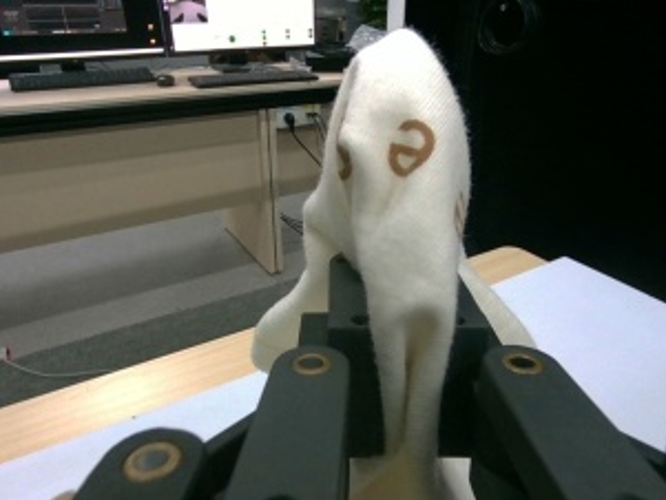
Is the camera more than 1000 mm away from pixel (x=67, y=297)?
yes
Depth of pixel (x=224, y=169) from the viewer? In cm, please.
approximately 171.5 cm
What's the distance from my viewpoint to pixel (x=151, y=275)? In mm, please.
approximately 2025 mm
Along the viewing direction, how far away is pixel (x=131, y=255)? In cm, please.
approximately 217.3 cm
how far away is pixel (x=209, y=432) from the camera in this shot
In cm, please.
approximately 41.4 cm
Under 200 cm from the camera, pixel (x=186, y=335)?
yes
